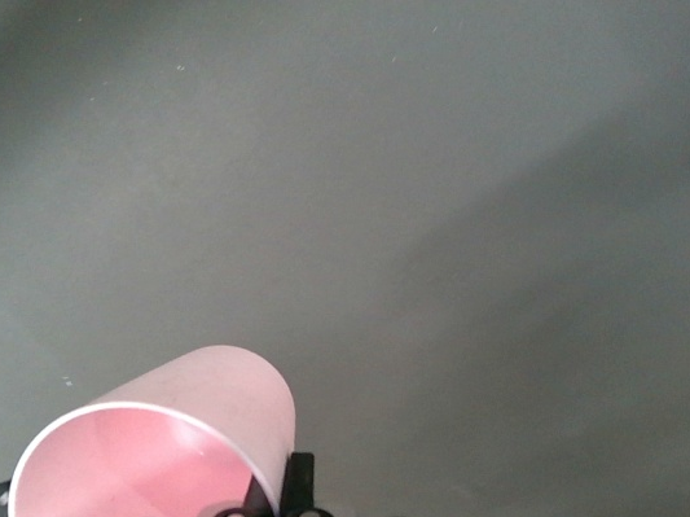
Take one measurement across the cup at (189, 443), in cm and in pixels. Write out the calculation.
Real size ≈ 9.0 cm
Endpoints: (10, 490), (294, 416)
Size in pixels = √((294 − 10)² + (490 − 416)²) = 293 px
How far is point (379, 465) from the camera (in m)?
0.648
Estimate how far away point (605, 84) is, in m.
0.446
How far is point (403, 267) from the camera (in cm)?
54.1
